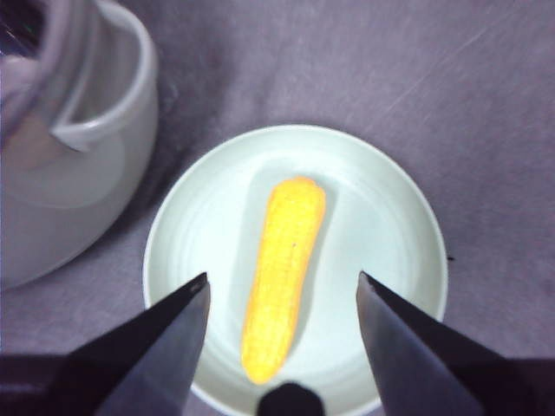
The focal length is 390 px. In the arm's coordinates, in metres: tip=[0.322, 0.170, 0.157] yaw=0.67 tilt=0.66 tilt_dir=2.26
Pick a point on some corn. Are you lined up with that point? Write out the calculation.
Corn: at (283, 273)
Where the gripper would land, going straight down: (283, 300)
Offset right in the image ≈ -0.001 m
Offset up in the image ≈ 0.017 m
Image right, in the arm's axes = (cos(yaw), sin(yaw)) = (cos(0.67), sin(0.67)) = (0.784, 0.621)
Image up, in the arm's axes = (-sin(yaw), cos(yaw)) = (-0.621, 0.784)
Move = offset right * image right + offset up * image up = -0.001 * (0.784, 0.621) + 0.017 * (-0.621, 0.784) = (-0.011, 0.013) m
Goal = tip + move = (0.322, 0.170) + (-0.011, 0.013) = (0.311, 0.183) m
Distance to move = sqrt((-0.011)^2 + 0.013^2) = 0.017 m
Lined up (within 0.02 m)? 0.017 < 0.02, so yes
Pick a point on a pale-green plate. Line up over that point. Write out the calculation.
Pale-green plate: at (391, 217)
Where the gripper would land, going straight down: (283, 300)
Offset right in the image ≈ 0.076 m
Offset up in the image ≈ 0.061 m
Image right, in the arm's axes = (cos(yaw), sin(yaw)) = (cos(0.67), sin(0.67)) = (0.784, 0.621)
Image up, in the arm's axes = (-sin(yaw), cos(yaw)) = (-0.621, 0.784)
Move = offset right * image right + offset up * image up = 0.076 * (0.784, 0.621) + 0.061 * (-0.621, 0.784) = (0.022, 0.095) m
Goal = tip + move = (0.322, 0.170) + (0.022, 0.095) = (0.344, 0.265) m
Distance to move = sqrt(0.022^2 + 0.095^2) = 0.098 m
Lined up to begin with (within 0.02 m)? 0.098 >= 0.02, so no
